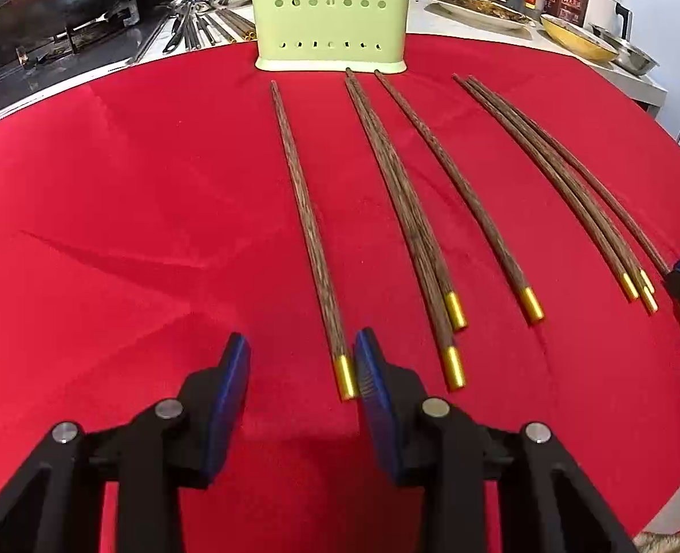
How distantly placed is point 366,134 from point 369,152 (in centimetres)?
2.0

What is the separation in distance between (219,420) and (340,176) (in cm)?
14.9

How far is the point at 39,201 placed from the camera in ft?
0.570

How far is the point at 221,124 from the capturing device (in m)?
0.220

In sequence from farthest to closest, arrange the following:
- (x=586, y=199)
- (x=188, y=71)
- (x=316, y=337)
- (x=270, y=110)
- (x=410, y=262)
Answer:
(x=188, y=71) > (x=270, y=110) > (x=586, y=199) > (x=410, y=262) > (x=316, y=337)

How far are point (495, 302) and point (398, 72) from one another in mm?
239

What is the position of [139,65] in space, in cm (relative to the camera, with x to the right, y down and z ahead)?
(-22.3, -24.1, 30.1)

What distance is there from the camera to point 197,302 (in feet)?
0.463

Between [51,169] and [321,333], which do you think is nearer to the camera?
[321,333]

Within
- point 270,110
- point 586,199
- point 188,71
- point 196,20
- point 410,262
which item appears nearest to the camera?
point 410,262

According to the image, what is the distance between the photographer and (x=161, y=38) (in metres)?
0.380

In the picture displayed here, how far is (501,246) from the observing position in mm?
162

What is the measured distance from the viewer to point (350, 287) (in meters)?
0.150

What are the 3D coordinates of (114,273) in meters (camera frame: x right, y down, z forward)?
(-0.109, 0.000, 0.146)

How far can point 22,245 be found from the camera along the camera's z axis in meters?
0.151

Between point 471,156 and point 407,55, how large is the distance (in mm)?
184

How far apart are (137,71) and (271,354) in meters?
0.353

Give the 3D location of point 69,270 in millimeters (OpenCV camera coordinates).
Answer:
(-140, -1, 145)

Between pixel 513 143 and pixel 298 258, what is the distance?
0.186 metres

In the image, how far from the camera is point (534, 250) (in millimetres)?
168

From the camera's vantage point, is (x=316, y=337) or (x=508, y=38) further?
(x=508, y=38)

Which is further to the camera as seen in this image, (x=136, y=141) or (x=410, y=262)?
(x=136, y=141)

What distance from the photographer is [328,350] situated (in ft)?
0.437
